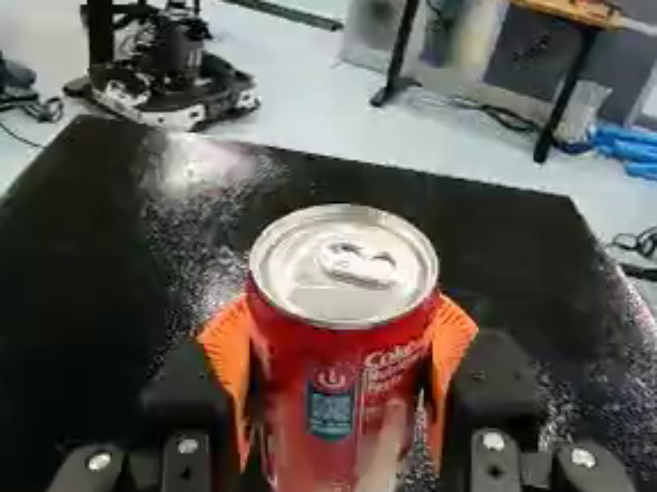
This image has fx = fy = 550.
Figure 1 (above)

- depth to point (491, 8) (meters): 2.9
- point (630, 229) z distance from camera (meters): 2.3
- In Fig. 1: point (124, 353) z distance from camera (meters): 0.3
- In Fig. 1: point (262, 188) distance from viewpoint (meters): 0.4
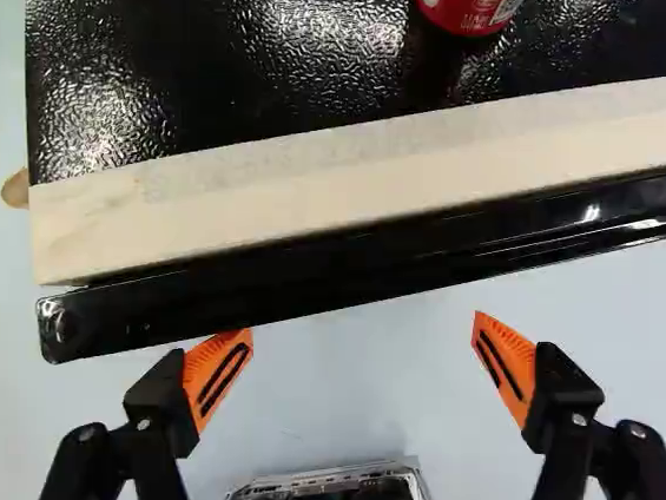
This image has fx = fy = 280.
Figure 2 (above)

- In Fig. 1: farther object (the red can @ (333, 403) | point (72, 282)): point (72, 282)
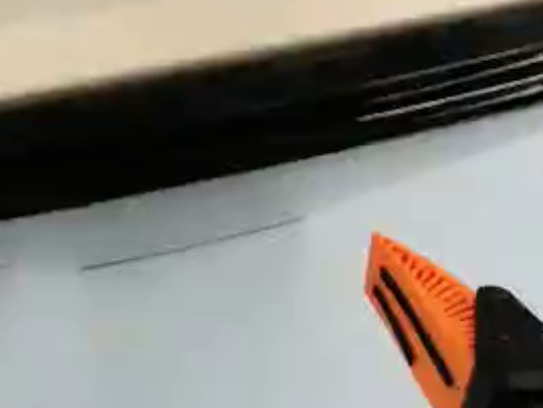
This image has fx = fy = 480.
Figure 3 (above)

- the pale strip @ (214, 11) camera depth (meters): 0.2
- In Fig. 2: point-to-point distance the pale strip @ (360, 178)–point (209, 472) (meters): 1.1
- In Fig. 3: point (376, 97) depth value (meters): 0.2
